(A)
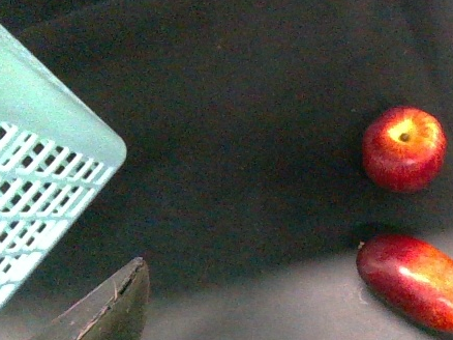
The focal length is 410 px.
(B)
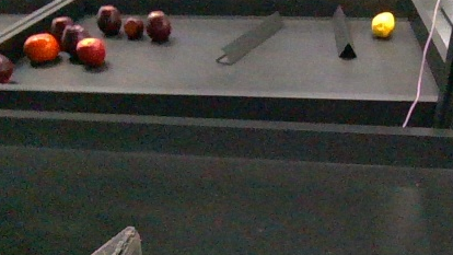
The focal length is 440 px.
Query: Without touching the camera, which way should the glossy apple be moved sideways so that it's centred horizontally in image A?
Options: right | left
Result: left
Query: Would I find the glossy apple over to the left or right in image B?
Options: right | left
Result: left
